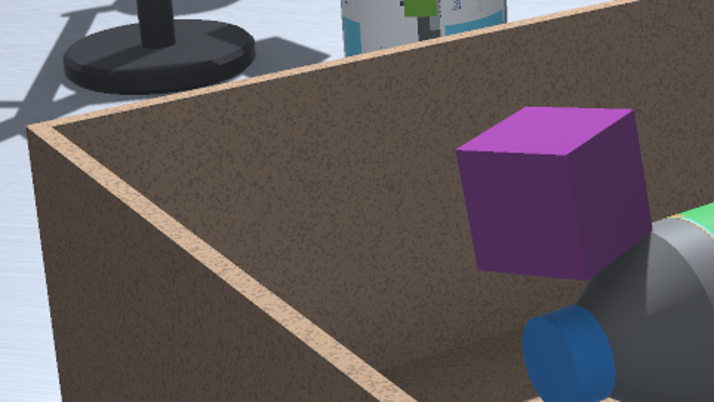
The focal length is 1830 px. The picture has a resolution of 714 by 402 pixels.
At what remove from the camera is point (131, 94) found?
1006 mm

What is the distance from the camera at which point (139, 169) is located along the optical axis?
59.3cm

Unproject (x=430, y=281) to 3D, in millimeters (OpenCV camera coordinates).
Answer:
(27, 29, 662)

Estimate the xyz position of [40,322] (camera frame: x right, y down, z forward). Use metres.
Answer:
(-0.126, 0.048, 0.729)

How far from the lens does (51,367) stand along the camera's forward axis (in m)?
0.690

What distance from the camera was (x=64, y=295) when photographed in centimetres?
58.0

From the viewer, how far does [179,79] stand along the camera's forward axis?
1.002 meters

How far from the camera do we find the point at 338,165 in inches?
24.77

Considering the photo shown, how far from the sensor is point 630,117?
1.766ft

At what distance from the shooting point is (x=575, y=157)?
0.516 meters

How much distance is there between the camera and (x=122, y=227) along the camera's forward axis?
513 mm
